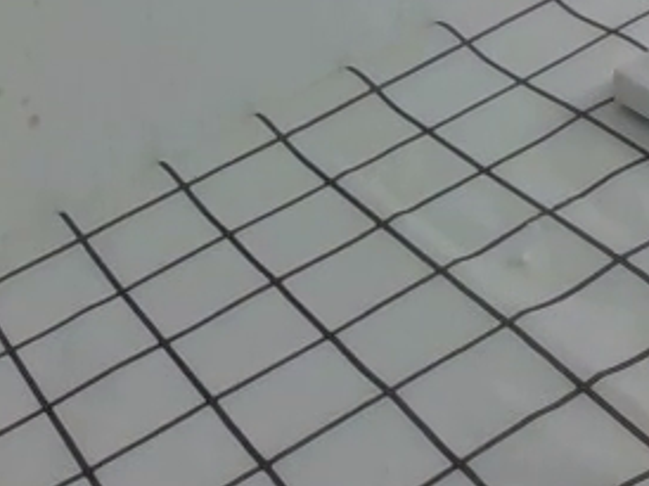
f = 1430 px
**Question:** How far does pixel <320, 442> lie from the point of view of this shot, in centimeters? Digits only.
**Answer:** 47.6

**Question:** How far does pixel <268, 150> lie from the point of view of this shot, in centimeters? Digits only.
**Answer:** 61.8

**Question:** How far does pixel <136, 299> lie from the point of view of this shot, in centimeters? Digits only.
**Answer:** 55.5

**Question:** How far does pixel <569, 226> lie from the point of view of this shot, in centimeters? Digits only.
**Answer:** 53.9

